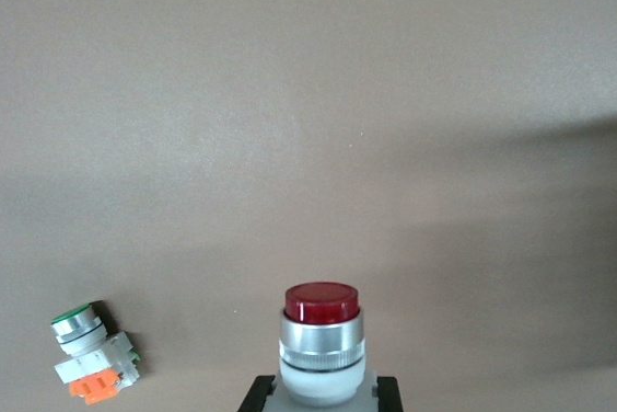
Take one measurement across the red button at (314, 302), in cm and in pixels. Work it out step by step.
Physical size: about 2.3 cm
Endpoints: (286, 302), (358, 302)
Size in pixels = 358 - 286 = 72 px
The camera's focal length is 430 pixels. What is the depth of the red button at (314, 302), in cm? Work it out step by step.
Distance from the camera = focal length * physical size / size in pixels = 430 * 2.3 / 72 = 13.7 cm
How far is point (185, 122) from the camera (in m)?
0.266
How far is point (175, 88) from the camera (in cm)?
26.0
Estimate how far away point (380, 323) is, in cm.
29.8
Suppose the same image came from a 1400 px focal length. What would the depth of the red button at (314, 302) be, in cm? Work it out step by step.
Distance from the camera = focal length * physical size / size in pixels = 1400 * 2.3 / 72 = 44.7 cm
